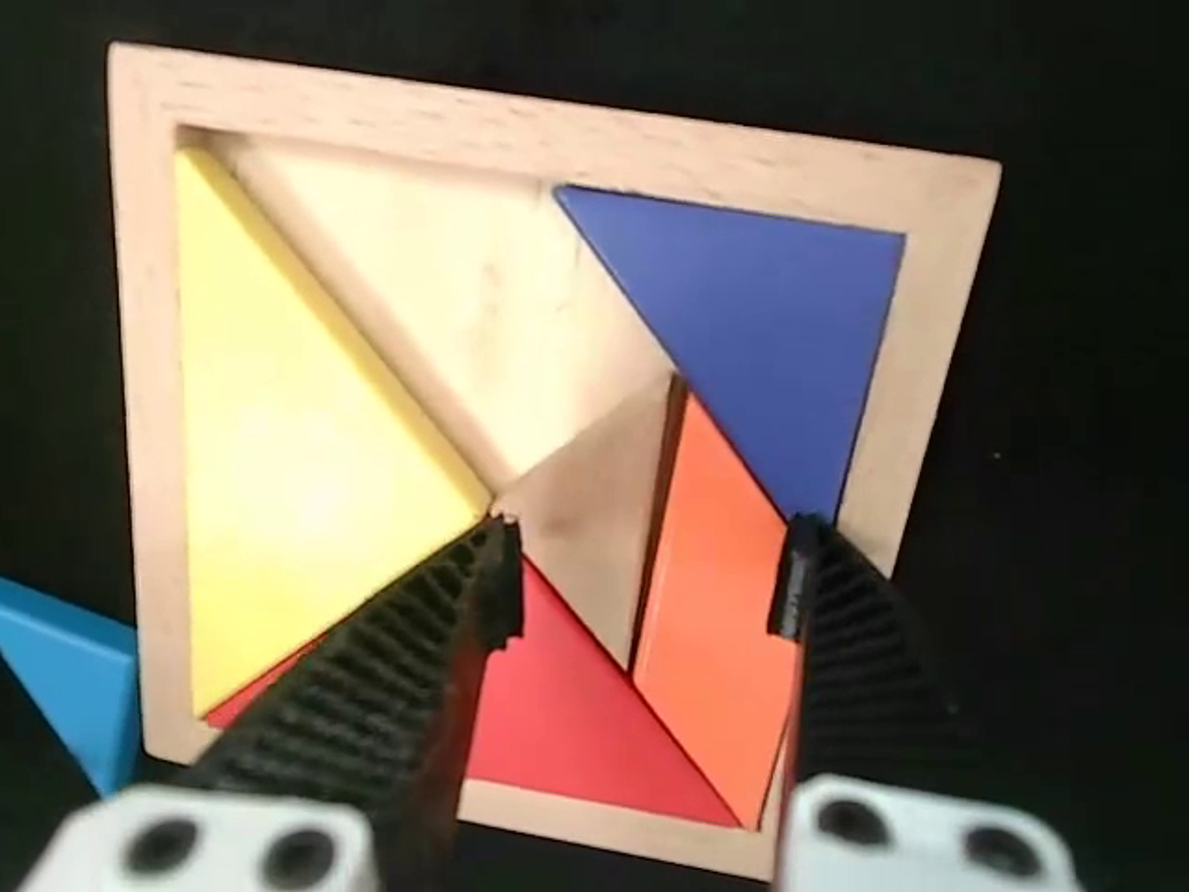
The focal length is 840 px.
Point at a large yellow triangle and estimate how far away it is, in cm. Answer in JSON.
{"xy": [298, 467], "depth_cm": 13.5}
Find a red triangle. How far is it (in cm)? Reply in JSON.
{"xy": [560, 716], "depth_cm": 14.0}
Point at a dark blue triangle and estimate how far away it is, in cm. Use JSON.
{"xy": [764, 316], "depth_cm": 11.7}
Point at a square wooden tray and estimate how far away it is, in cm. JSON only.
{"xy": [560, 132], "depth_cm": 11.7}
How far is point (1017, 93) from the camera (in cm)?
11.0
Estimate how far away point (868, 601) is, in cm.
10.6
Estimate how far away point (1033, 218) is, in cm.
11.4
